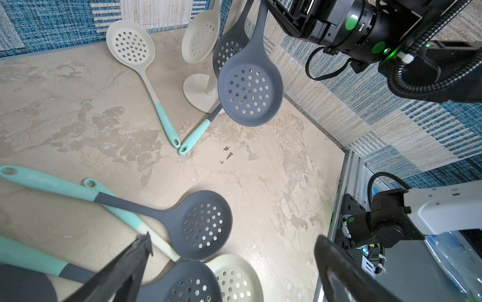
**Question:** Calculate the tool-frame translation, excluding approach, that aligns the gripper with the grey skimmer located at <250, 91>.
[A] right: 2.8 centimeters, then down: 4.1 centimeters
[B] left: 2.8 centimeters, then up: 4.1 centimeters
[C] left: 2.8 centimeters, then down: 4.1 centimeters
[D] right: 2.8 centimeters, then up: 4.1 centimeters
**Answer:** D

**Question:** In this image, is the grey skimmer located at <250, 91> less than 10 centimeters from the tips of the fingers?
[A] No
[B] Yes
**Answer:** A

